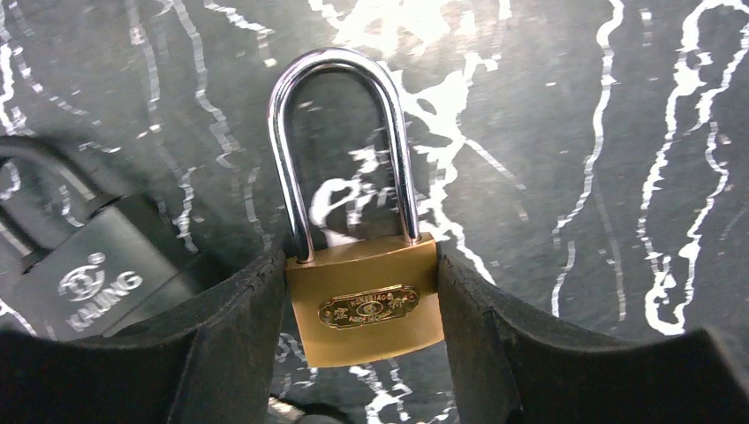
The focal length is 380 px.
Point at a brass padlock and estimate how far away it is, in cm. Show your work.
Location: (362, 283)
Opposite edges: (321, 50), (379, 359)
Span in the image = sqrt((379 - 321)^2 + (359 - 50)^2) = 314 px
True span ≈ 11.4 cm
Depth = focal length * true span / span in the image = 380 * 11.4 / 314 = 13.8 cm
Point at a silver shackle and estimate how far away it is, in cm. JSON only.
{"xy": [329, 59], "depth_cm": 12.7}
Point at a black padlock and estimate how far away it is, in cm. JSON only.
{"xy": [120, 273], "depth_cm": 12.5}
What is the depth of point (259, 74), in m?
0.131
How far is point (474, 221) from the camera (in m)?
0.150
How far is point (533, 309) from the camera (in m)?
0.091
